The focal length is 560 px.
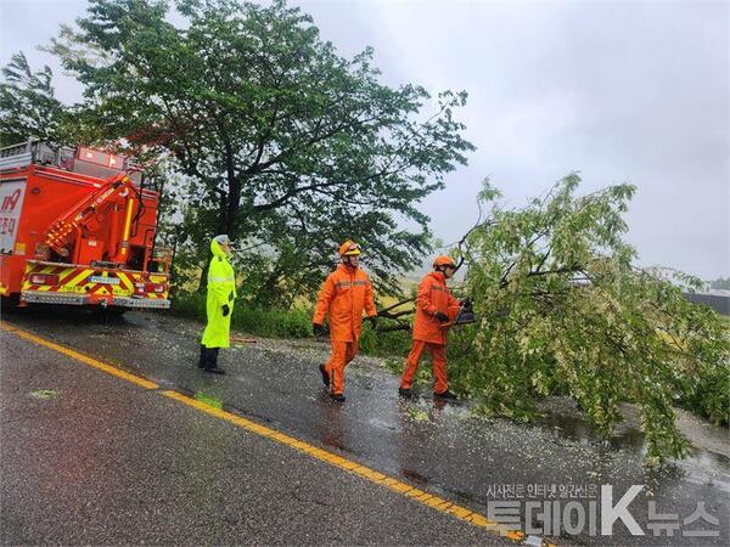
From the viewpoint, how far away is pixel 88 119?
1293 centimetres

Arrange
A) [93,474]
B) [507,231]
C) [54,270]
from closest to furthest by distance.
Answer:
[93,474]
[507,231]
[54,270]

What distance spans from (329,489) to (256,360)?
4.59 m

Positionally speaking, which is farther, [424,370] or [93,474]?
[424,370]

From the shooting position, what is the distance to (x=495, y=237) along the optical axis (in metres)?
6.86

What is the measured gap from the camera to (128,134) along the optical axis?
12.3m

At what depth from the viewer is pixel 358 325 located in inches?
255

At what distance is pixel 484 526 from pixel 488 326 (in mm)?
3525

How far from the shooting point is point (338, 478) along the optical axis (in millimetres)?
3814

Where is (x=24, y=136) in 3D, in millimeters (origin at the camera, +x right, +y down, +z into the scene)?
(-10021, -4033, 16531)

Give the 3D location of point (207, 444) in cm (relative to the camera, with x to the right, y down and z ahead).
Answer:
(-119, 129, 423)

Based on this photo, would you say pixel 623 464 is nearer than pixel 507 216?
Yes

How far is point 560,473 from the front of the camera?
440 centimetres

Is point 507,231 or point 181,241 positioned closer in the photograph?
point 507,231

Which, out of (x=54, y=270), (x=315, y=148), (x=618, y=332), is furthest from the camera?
(x=315, y=148)

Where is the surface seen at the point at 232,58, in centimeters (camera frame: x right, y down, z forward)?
(-275, -447, 1168)

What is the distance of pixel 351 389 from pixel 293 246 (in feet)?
20.0

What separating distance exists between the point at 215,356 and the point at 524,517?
14.7 feet

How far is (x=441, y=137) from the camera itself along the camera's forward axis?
12531mm

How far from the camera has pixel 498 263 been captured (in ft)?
22.7

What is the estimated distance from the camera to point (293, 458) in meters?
4.09

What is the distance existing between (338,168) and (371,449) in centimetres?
845

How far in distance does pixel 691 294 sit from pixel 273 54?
9108 millimetres
